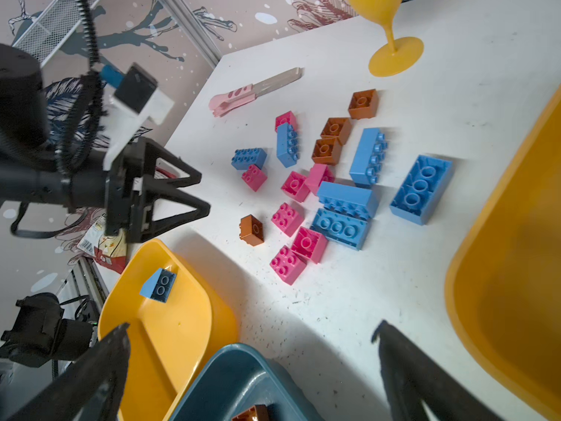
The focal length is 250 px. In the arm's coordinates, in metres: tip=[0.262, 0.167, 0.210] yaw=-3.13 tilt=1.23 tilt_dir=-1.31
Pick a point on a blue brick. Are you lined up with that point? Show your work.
Blue brick: pixel (417, 197)
Where the gripper would land, going straight down: (377, 377)
Gap right in the picture ~ 0.087 m
Gap up in the picture ~ 0.136 m
Picture right, in the arm's axes = (cos(yaw), sin(yaw)) = (cos(-3.13), sin(-3.13)) = (-1.000, -0.012)
Picture up, in the arm's axes = (-sin(yaw), cos(yaw)) = (0.012, -1.000)
Move = gap right * picture right + gap up * picture up = 0.087 * (-1.000, -0.012) + 0.136 * (0.012, -1.000) = (-0.085, -0.137) m
Goal = tip + move = (0.262, 0.167) + (-0.085, -0.137) = (0.177, 0.030) m
Length of the move = sqrt((-0.085)**2 + (-0.137)**2) = 0.161 m
Lined up (within 0.02 m)? 0.161 >= 0.02, so no
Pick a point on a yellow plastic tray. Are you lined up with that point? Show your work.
Yellow plastic tray: pixel (528, 279)
Where the gripper would land, going straight down: (377, 377)
Gap right in the picture ~ 0.132 m
Gap up in the picture ~ 0.051 m
Picture right, in the arm's axes = (cos(yaw), sin(yaw)) = (cos(-3.13), sin(-3.13)) = (-1.000, -0.012)
Picture up, in the arm's axes = (-sin(yaw), cos(yaw)) = (0.012, -1.000)
Move = gap right * picture right + gap up * picture up = 0.132 * (-1.000, -0.012) + 0.051 * (0.012, -1.000) = (-0.131, -0.053) m
Goal = tip + move = (0.262, 0.167) + (-0.131, -0.053) = (0.131, 0.114) m
Length of the move = sqrt((-0.131)**2 + (-0.053)**2) = 0.141 m
Lined up (within 0.02 m)? 0.141 >= 0.02, so no
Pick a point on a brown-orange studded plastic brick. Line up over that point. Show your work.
Brown-orange studded plastic brick: pixel (365, 100)
Where the gripper would land, going straight down: (377, 377)
Gap right in the picture ~ 0.082 m, after correcting for the viewing angle (in raw pixels, the point is left of the landing spot)
Gap up in the picture ~ 0.295 m
Picture right, in the arm's axes = (cos(yaw), sin(yaw)) = (cos(-3.13), sin(-3.13)) = (-1.000, -0.012)
Picture up, in the arm's axes = (-sin(yaw), cos(yaw)) = (0.012, -1.000)
Move = gap right * picture right + gap up * picture up = 0.082 * (-1.000, -0.012) + 0.295 * (0.012, -1.000) = (-0.078, -0.296) m
Goal = tip + move = (0.262, 0.167) + (-0.078, -0.296) = (0.184, -0.129) m
Length of the move = sqrt((-0.078)**2 + (-0.296)**2) = 0.306 m
Lined up before the move (within 0.02 m)? 0.306 >= 0.02, so no
